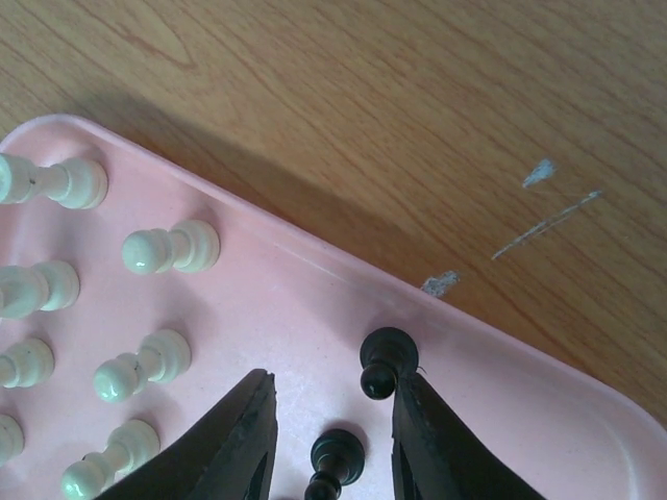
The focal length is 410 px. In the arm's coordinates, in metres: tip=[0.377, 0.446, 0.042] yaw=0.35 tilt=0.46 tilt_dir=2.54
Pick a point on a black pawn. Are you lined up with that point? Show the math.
Black pawn: at (390, 354)
Where the gripper would land: (360, 363)
Gap right in the picture ≈ 0.010 m
Gap up in the picture ≈ 0.006 m
Picture right, in the arm's axes = (cos(yaw), sin(yaw)) = (cos(0.35), sin(0.35)) = (0.939, 0.343)
Picture up, in the arm's axes = (-sin(yaw), cos(yaw)) = (-0.343, 0.939)
Move = gap right · picture right + gap up · picture up = 0.010 · (0.939, 0.343) + 0.006 · (-0.343, 0.939) = (0.007, 0.009) m
Target = tip + move = (0.377, 0.446) + (0.007, 0.009) = (0.384, 0.455) m
Length of the move = √(0.007² + 0.009²) = 0.011 m
Lined up (within 0.02 m)? 0.011 < 0.02, so yes
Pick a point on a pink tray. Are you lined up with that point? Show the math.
Pink tray: at (288, 306)
Where the gripper would land: (360, 363)
Gap right in the picture ≈ -0.021 m
Gap up in the picture ≈ 0.014 m
Picture right, in the arm's axes = (cos(yaw), sin(yaw)) = (cos(0.35), sin(0.35)) = (0.939, 0.343)
Picture up, in the arm's axes = (-sin(yaw), cos(yaw)) = (-0.343, 0.939)
Move = gap right · picture right + gap up · picture up = -0.021 · (0.939, 0.343) + 0.014 · (-0.343, 0.939) = (-0.025, 0.006) m
Target = tip + move = (0.377, 0.446) + (-0.025, 0.006) = (0.352, 0.452) m
Length of the move = √((-0.025)² + 0.006²) = 0.026 m
Lined up (within 0.02 m)? 0.026 ≥ 0.02, so no
